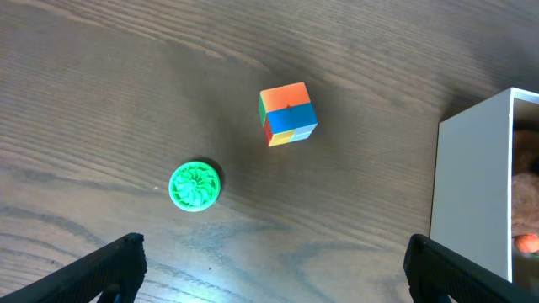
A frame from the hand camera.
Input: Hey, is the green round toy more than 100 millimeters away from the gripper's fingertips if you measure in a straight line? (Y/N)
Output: Y
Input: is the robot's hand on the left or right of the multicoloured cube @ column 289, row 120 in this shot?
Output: left
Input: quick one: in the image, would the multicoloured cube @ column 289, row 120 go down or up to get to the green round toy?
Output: down
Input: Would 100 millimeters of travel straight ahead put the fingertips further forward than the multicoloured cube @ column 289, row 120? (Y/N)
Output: N
